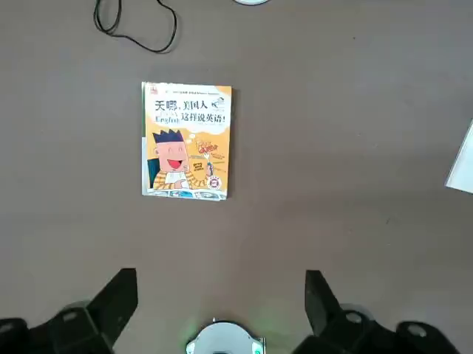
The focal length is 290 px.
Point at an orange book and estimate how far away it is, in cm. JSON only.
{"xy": [186, 141], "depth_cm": 59.7}
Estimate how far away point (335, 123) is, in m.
0.61
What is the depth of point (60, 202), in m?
0.66
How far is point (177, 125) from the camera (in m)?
0.59
